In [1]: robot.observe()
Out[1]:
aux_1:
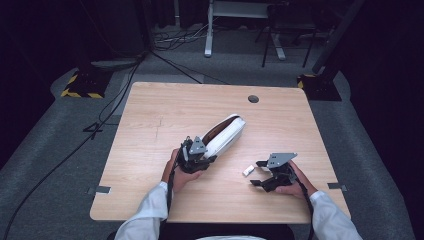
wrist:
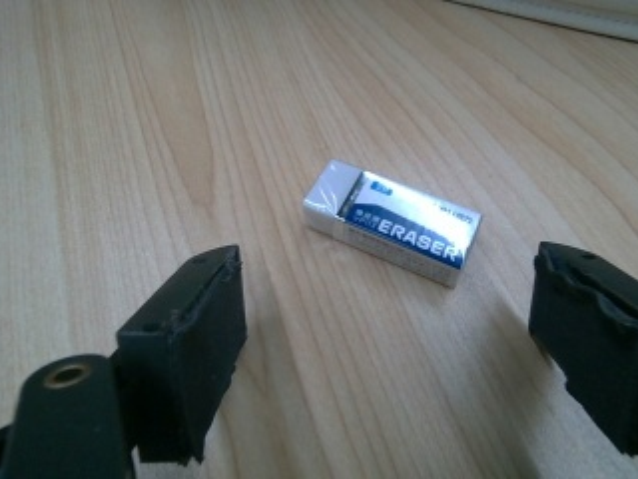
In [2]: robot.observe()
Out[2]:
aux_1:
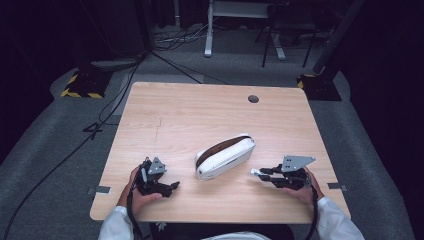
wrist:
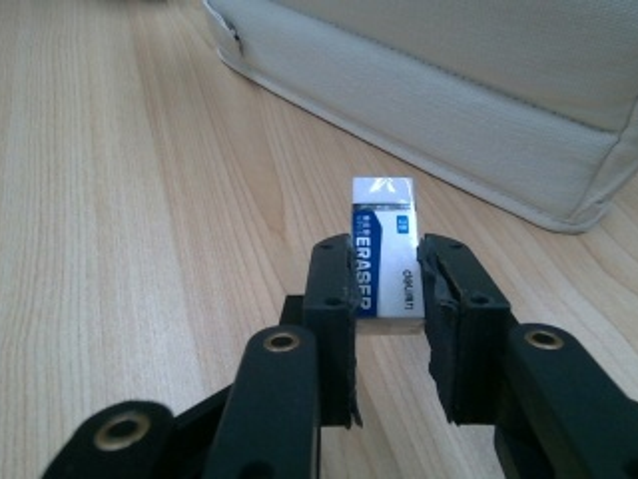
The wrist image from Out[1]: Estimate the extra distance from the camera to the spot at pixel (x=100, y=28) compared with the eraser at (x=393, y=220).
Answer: 0.061 m
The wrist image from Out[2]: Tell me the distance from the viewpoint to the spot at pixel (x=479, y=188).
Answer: 0.172 m
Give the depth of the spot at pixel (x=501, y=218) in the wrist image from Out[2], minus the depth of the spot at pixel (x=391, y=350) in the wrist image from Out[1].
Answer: 0.068 m
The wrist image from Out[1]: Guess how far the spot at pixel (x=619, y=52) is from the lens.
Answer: 0.151 m
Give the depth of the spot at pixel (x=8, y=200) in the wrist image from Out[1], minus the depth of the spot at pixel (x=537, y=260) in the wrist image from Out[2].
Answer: -0.028 m
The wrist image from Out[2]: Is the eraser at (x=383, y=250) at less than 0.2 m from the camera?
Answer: yes
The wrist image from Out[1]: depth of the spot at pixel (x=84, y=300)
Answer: 0.112 m
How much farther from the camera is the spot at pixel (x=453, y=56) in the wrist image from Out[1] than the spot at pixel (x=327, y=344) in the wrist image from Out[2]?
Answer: 0.078 m
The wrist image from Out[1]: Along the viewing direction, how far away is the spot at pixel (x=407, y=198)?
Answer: 0.108 m
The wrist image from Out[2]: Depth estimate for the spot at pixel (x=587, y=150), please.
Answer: 0.134 m
